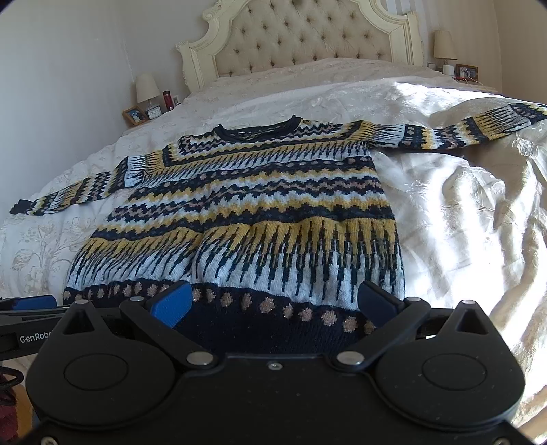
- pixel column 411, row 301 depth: 86 millimeters
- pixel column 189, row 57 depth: 1610 millimeters
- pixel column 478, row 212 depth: 206 millimeters
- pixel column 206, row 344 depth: 166 millimeters
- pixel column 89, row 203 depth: 422 millimeters
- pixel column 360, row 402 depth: 41 millimeters
